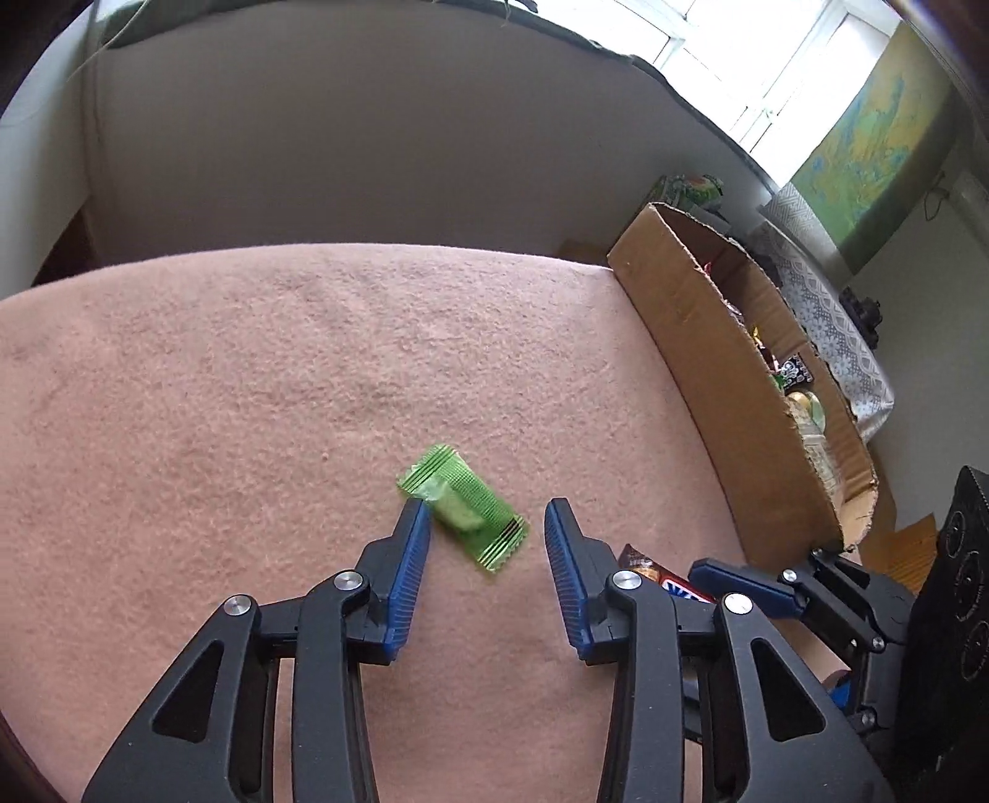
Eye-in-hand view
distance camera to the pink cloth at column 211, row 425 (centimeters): 11.1
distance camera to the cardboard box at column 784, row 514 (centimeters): 14.8
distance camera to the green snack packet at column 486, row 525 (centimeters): 13.1
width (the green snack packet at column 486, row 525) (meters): 0.020
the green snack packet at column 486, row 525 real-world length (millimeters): 47
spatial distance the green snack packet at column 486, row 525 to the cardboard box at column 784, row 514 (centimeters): 15.6
